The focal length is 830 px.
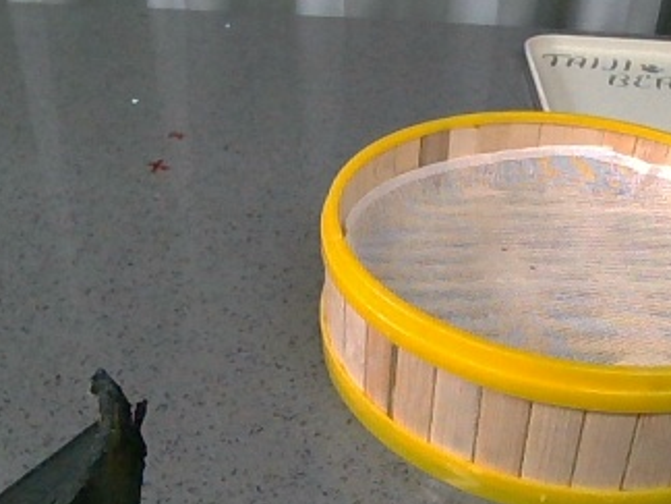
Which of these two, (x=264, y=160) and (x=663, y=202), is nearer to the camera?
(x=663, y=202)

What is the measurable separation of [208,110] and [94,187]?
0.13 metres

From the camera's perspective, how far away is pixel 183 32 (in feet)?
2.50

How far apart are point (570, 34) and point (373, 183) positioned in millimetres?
442

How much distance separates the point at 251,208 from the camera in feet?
1.58

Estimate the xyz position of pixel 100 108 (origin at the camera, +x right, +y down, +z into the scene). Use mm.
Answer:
(-167, -102, 609)

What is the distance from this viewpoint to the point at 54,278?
1.388 feet

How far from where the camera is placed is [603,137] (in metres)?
0.43

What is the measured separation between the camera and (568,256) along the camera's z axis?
1.276ft

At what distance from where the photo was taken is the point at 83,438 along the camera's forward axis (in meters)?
0.09

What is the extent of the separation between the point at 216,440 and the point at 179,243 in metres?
0.15

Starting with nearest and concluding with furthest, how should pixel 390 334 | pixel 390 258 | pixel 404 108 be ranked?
pixel 390 334, pixel 390 258, pixel 404 108

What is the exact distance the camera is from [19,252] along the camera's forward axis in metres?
0.44

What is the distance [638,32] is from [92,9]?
0.53 m

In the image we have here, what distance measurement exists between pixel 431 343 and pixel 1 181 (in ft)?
1.11

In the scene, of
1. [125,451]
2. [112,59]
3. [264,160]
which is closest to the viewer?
[125,451]

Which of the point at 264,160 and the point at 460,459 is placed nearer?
the point at 460,459

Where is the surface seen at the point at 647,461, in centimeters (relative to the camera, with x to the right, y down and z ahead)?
(10.7, 7.2, 27.5)

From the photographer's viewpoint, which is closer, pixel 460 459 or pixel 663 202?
pixel 460 459

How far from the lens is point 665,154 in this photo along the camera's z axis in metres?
0.42

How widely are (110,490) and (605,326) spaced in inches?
11.33

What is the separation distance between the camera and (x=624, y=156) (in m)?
0.43

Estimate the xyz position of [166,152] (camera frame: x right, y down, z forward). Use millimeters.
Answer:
(-108, -64, 548)
